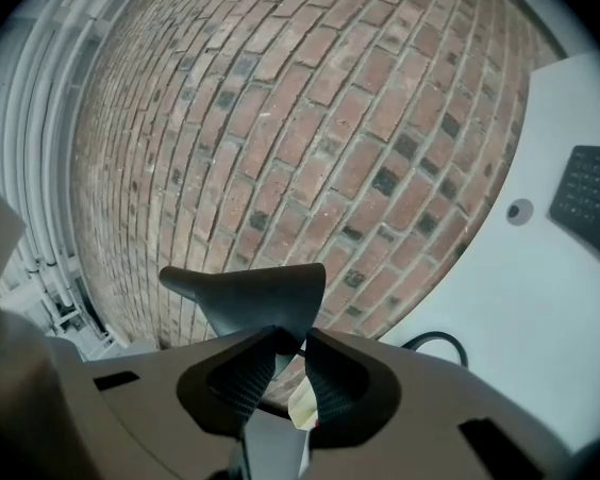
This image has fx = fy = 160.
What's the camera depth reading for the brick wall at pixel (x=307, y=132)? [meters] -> 0.258
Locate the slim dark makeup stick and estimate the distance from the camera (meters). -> No slim dark makeup stick visible.
